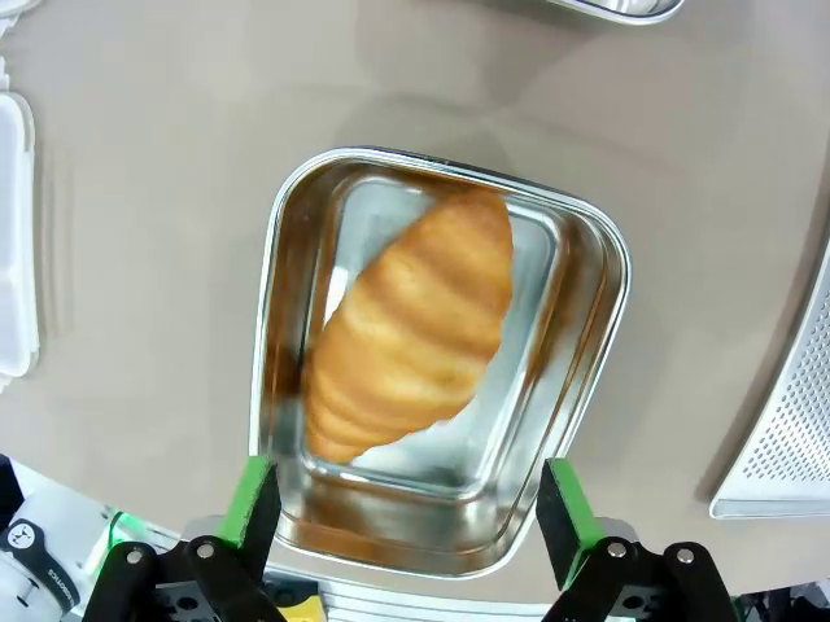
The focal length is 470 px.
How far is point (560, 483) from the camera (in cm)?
11.1
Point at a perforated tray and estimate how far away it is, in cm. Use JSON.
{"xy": [780, 476], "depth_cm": 25.5}
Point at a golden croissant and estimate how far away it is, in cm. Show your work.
Pixel: (410, 340)
Opposite edges: (351, 289), (481, 373)
Size in the image = √((481 - 351)² + (373 - 289)²) = 155 px
Real size ≈ 6.0 cm
Depth = focal length · real size / size in the image = 470 · 6.0 / 155 = 18.2 cm
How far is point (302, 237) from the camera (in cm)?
18.5
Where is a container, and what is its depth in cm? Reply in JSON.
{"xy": [436, 504], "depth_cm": 24.5}
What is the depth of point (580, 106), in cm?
18.0
